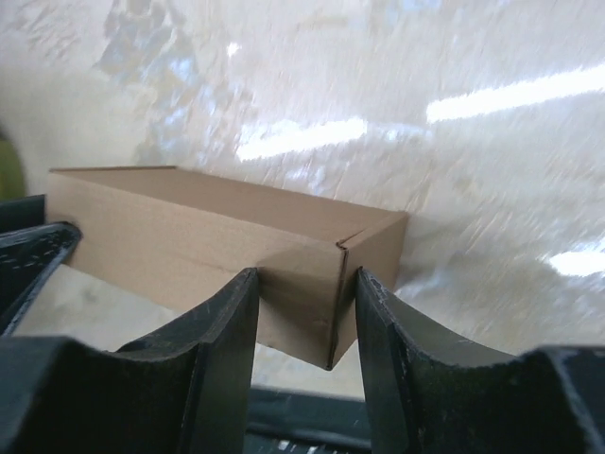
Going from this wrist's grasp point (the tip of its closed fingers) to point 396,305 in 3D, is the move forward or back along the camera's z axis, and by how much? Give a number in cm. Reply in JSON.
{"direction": "back", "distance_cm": 4.7}

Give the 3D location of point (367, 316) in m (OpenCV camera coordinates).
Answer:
(0.014, 0.021, 0.094)

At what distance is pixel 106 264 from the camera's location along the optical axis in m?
0.191

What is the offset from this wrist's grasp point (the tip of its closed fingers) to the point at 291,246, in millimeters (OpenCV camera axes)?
(-5, -13, -10)

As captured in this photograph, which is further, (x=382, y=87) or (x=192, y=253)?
(x=382, y=87)

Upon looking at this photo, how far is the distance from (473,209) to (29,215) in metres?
0.242

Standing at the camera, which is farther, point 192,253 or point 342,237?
point 192,253

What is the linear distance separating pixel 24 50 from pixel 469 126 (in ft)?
1.306

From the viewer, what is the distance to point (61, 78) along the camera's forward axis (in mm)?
325

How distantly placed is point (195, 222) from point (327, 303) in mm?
68

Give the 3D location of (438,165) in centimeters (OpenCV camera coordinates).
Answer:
(6.8, -3.5, 19.7)

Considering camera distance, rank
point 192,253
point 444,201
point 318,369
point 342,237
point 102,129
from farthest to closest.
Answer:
point 102,129, point 318,369, point 444,201, point 192,253, point 342,237

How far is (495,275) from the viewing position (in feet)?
0.633

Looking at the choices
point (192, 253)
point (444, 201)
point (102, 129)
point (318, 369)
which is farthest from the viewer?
point (102, 129)

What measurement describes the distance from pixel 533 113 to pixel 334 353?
0.475 feet

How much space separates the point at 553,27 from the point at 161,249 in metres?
0.205

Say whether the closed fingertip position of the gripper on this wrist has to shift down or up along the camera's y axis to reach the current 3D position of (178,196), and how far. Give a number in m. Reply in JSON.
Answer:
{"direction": "up", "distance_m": 0.035}

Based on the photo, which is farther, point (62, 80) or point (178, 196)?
point (62, 80)

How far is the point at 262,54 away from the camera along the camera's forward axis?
23.3cm

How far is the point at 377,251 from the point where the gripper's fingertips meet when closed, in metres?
0.036

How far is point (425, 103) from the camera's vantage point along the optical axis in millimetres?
195

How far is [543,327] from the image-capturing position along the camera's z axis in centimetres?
18.7

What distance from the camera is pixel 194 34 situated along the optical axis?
25.4 cm

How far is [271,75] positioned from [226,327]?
189mm

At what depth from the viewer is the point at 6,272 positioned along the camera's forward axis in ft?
0.585

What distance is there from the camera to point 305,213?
0.580ft

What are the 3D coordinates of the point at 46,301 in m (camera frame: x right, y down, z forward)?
(-0.283, 0.074, 0.395)
